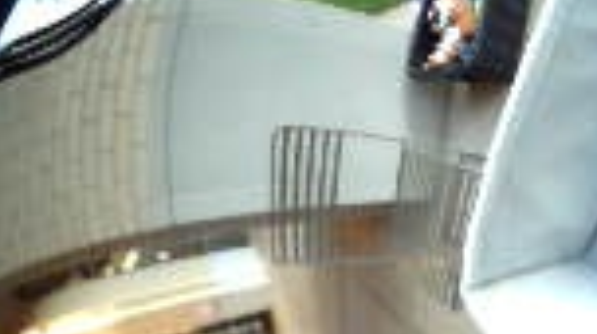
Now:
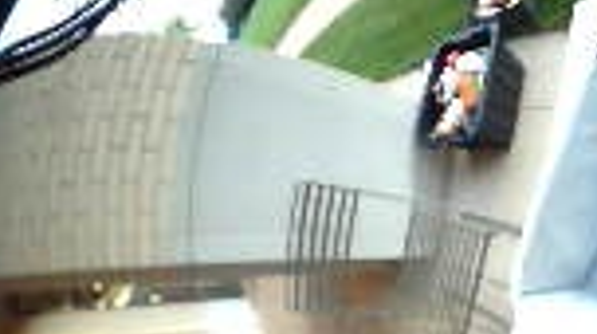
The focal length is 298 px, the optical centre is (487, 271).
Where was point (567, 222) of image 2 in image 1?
[555, 173]
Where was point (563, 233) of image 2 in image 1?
[555, 196]
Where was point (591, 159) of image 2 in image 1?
[595, 75]
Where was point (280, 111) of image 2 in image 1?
[257, 53]
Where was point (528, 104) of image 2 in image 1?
[534, 31]
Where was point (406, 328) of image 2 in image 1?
[404, 269]
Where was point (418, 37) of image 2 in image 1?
out of view
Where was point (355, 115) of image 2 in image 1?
[340, 49]
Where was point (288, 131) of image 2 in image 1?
[266, 73]
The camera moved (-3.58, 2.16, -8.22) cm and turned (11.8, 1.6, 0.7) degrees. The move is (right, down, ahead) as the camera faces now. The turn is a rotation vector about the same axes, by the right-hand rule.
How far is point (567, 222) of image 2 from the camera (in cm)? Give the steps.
Match in image 1: (555, 173)
Lens distortion: small
Without the rotation = (555, 173) rotated by (-11.8, -1.6, -0.7) degrees = (543, 237)
Disparity in x = 543 - 567 = -24 px
Pixels from centre = 543 - 487 = 56 px
Depth = (focal length × move right - pixels from centre × move ahead) / disparity = (298 × (-3.58) - 56 × (-8.22)) / (-24) = (-1066.84 - (-460.32)) / (-24) = -606.52 / (-24) = 25.3 cm
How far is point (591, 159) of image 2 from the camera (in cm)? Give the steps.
Match in image 1: (595, 75)
Lens distortion: too large to triangulate
Depth by eye ≈ 23.3 cm
